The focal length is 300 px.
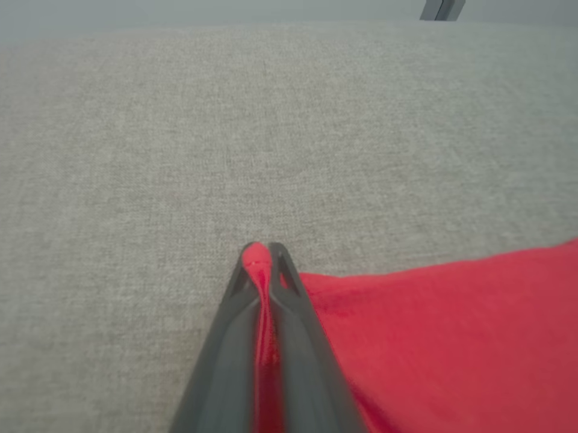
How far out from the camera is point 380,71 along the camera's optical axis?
160 mm

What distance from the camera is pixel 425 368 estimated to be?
75 mm

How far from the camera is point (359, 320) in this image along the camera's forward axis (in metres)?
0.083

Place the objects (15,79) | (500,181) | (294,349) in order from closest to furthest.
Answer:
1. (294,349)
2. (500,181)
3. (15,79)

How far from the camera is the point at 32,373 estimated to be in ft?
0.235

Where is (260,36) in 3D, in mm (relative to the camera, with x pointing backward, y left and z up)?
(-180, 17, 108)

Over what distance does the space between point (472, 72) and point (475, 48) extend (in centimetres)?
3.3

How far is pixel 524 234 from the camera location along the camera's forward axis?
10.6cm

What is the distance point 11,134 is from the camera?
0.123 m

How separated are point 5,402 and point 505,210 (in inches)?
6.60

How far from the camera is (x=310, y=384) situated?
5.8 cm

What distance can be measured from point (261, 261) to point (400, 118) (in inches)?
3.76

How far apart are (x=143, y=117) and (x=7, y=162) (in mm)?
58

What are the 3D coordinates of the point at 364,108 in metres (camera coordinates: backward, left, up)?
(-0.140, -0.035, 0.050)

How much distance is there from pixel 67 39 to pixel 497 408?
0.267 metres

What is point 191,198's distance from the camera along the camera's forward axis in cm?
10.6

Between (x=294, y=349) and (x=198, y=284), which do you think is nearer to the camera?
(x=294, y=349)

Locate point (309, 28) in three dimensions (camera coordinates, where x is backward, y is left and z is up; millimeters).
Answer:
(-190, -13, 118)

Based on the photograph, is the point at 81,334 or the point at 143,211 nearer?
the point at 81,334

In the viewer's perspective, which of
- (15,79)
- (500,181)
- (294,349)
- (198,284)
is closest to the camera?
(294,349)

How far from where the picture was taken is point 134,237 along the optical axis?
0.315 feet

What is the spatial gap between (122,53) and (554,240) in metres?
0.222

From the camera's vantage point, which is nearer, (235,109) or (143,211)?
(143,211)
